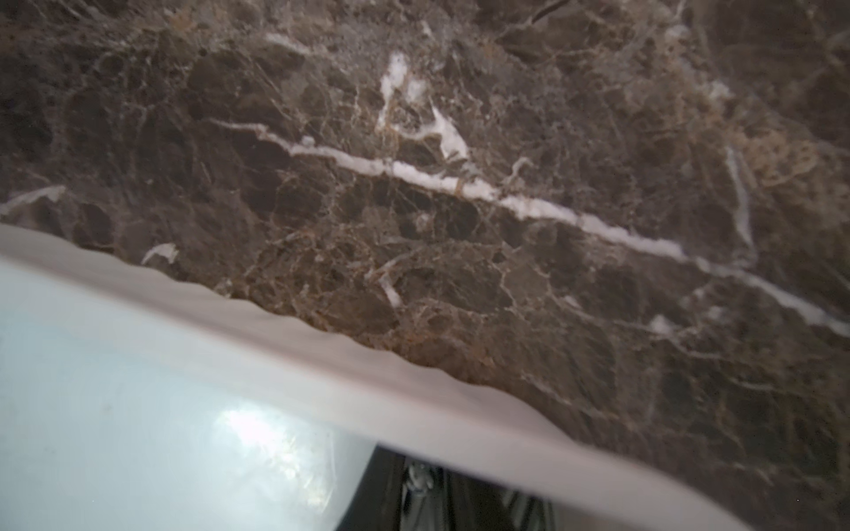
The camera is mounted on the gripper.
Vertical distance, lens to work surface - 10.3 centimetres.
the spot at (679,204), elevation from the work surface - 0.0 centimetres.
